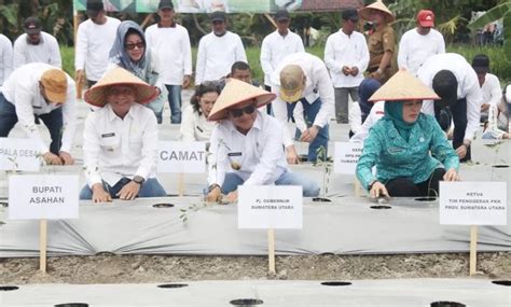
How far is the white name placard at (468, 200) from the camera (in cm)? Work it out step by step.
Opposite edges: (438, 203), (507, 203)
Real size ≈ 30.8 cm
Apparent size = 507 - 438 = 69 px
Focal length ≈ 950 px
Distance = focal length × real size / apparent size = 950 × 30.8 / 69 = 424.1 cm
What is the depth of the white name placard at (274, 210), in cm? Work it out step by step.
Opposite edges: (237, 207), (303, 207)
Real size ≈ 28.8 cm
Apparent size = 303 - 237 = 66 px
Distance = focal length × real size / apparent size = 950 × 28.8 / 66 = 414.5 cm
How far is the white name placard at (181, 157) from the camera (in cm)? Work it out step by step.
Opposite edges: (157, 156), (206, 157)
Real size ≈ 27.6 cm
Apparent size = √((206 - 157)² + (157 - 156)²) = 49 px
Distance = focal length × real size / apparent size = 950 × 27.6 / 49 = 535.1 cm
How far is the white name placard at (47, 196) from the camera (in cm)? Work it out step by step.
Opposite edges: (8, 196), (79, 196)
Real size ≈ 31.8 cm
Apparent size = 79 - 8 = 71 px
Distance = focal length × real size / apparent size = 950 × 31.8 / 71 = 425.5 cm
